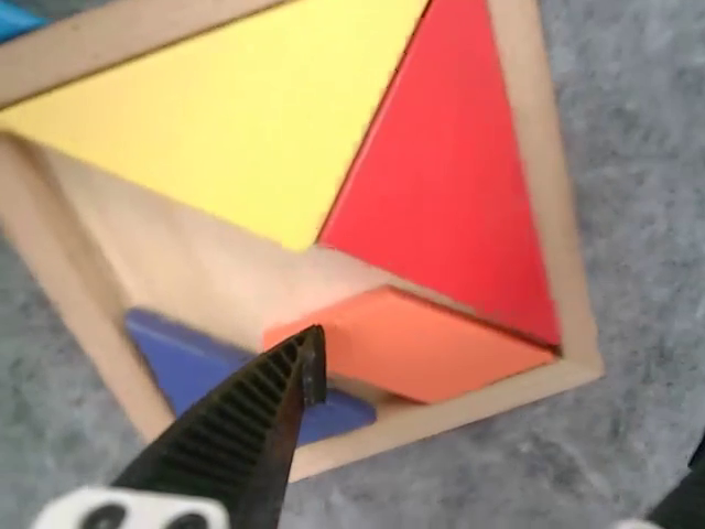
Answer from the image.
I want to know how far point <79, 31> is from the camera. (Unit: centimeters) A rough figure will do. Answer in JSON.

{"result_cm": 10}

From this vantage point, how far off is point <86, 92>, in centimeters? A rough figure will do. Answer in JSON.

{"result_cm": 10}

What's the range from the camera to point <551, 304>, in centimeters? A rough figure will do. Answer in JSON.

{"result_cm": 13}

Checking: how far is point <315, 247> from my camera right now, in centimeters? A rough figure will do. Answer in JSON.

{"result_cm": 12}

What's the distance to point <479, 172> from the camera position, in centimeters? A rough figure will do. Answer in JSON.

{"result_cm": 11}

